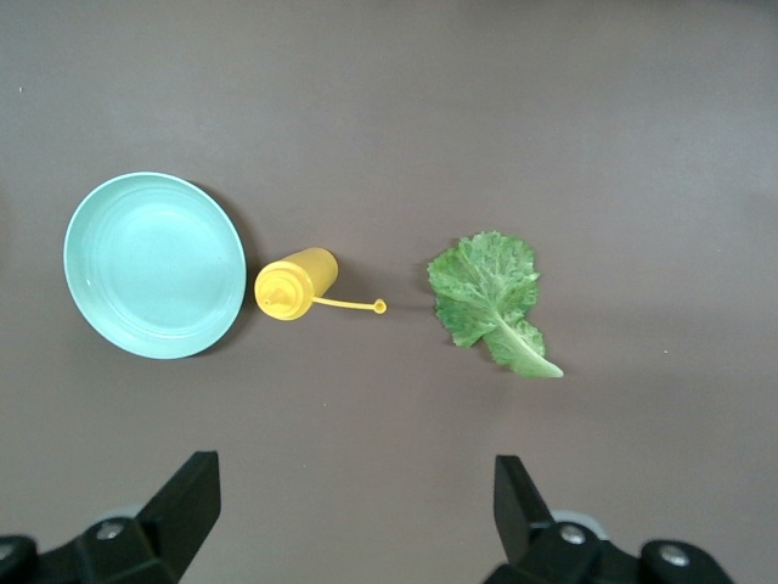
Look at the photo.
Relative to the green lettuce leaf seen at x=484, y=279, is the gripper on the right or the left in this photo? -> left
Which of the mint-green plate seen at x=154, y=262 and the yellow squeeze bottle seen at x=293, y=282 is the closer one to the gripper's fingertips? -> yellow squeeze bottle
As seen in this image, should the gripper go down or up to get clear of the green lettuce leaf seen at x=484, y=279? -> down
